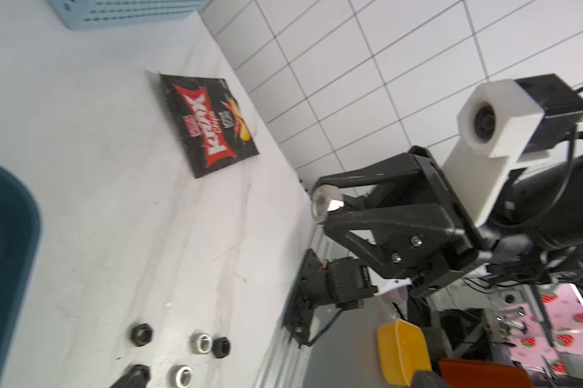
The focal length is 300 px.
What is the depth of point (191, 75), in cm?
54.3
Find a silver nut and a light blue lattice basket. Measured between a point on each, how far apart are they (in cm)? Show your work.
Silver nut: pixel (327, 197), depth: about 21.0 cm
Light blue lattice basket: pixel (90, 5), depth: about 35.3 cm
Difference in the image plane: about 33.6 cm
Depth difference = 35.3 - 21.0 = 14.3 cm
Distance = sqrt(difference in the image plane^2 + depth difference^2) = sqrt(33.6^2 + 14.3^2) = 36.5 cm
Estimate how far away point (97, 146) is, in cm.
36.4
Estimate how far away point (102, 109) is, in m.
0.384
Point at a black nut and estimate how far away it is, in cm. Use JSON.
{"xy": [141, 332], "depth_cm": 34.4}
